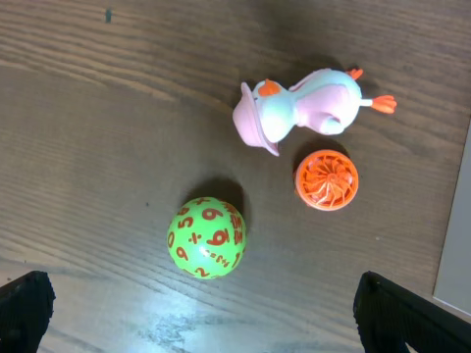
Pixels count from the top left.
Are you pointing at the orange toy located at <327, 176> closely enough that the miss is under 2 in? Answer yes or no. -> No
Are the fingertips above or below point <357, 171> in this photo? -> The fingertips appear below point <357, 171> in the photo.
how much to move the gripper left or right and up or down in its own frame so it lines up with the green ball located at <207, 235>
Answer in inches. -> The gripper should go 0.3 in to the right and 2.8 in down.
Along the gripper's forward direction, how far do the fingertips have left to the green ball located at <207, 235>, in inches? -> 4.8 in more.
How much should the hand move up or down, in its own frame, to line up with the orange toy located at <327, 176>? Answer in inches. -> In the gripper's own frame, the vertical correction needed to align with the orange toy located at <327, 176> is 1.8 in down.
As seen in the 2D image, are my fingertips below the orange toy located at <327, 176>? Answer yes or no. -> Yes.
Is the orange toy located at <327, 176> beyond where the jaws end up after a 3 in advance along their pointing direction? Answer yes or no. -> Yes
